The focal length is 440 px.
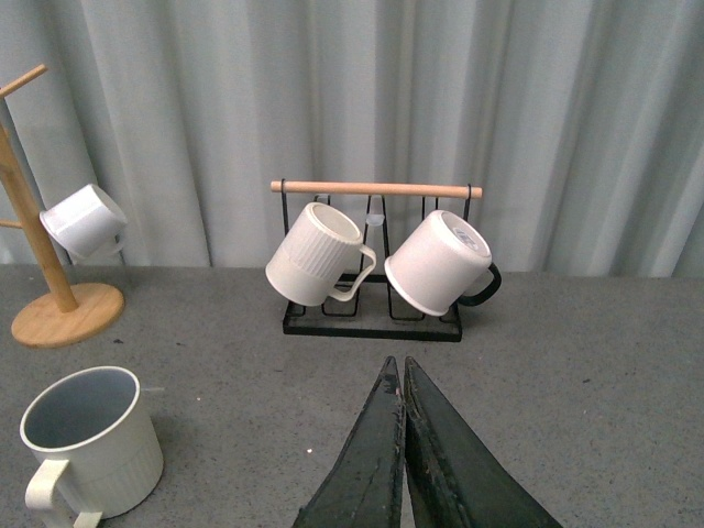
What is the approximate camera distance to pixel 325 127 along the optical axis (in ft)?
2.00

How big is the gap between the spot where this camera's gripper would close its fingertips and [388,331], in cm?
44.7

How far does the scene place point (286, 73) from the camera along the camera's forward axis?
55.2 centimetres

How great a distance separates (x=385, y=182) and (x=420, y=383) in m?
0.56

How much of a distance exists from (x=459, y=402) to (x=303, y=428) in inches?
6.48

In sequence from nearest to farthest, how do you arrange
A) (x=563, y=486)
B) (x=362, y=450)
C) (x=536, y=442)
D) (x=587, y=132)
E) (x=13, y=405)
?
(x=362, y=450) < (x=563, y=486) < (x=536, y=442) < (x=13, y=405) < (x=587, y=132)

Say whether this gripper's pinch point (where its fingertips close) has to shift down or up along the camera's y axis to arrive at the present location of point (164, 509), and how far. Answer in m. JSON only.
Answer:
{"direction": "down", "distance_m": 0.177}

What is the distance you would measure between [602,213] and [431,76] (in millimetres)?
324

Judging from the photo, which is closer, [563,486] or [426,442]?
[426,442]

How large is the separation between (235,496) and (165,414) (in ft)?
0.42

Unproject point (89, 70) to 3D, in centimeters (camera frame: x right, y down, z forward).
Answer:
(-34.4, -26.0, 56.7)

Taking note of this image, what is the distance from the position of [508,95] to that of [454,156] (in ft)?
0.36

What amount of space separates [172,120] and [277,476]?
1.526 feet

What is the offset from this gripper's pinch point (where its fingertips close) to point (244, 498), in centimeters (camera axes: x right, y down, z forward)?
(-9.9, 17.2, 26.8)

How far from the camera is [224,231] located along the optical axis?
686mm

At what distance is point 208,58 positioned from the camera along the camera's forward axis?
1.800 ft

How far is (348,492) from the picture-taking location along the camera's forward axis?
0.201 ft

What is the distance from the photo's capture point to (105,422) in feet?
1.27

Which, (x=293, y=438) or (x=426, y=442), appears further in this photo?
(x=293, y=438)

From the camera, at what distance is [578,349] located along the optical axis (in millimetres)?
531

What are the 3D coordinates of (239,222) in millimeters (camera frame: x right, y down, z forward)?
(-174, -71, 671)

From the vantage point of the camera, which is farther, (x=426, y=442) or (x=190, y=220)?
(x=190, y=220)

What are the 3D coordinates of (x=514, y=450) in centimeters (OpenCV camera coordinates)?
(15.1, 17.0, 40.8)

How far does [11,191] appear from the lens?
0.48 metres

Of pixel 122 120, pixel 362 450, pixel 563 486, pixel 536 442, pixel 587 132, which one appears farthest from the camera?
pixel 587 132

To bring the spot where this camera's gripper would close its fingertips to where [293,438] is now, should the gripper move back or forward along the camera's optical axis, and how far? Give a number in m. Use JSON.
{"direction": "forward", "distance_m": 0.321}

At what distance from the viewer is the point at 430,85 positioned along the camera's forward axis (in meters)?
0.58
